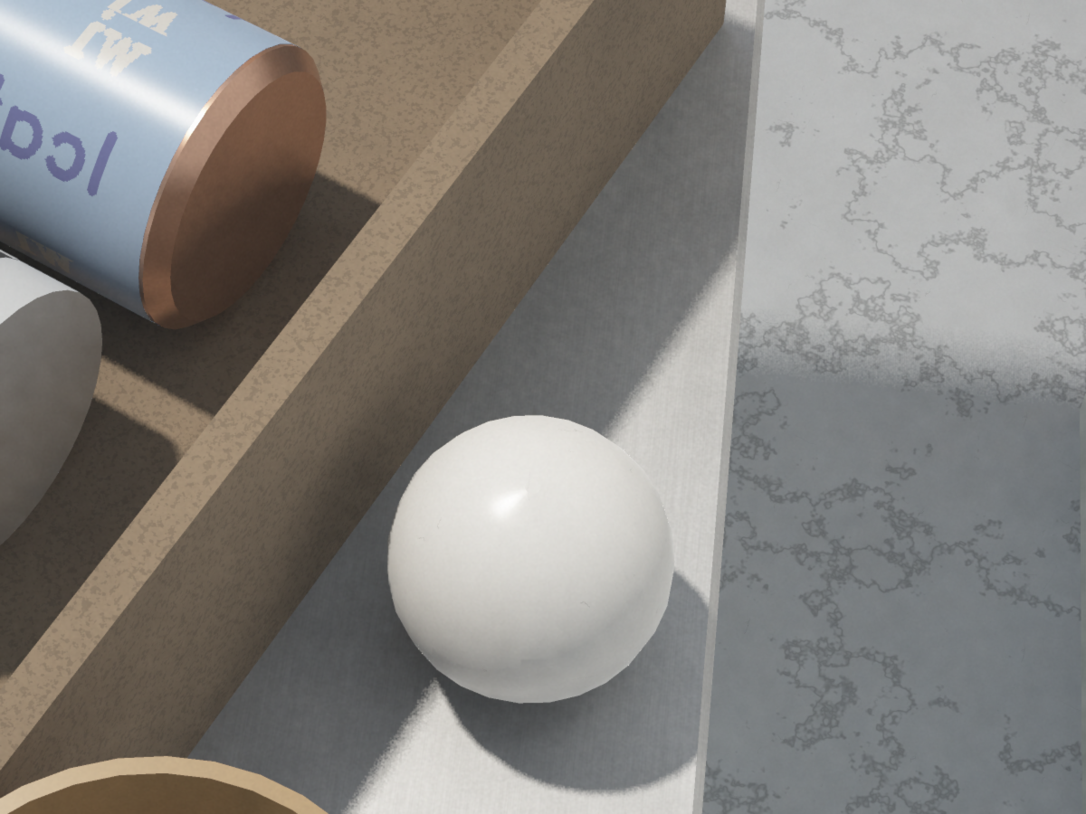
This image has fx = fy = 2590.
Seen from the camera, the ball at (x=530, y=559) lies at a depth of 483mm.
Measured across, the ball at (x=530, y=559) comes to 55mm.
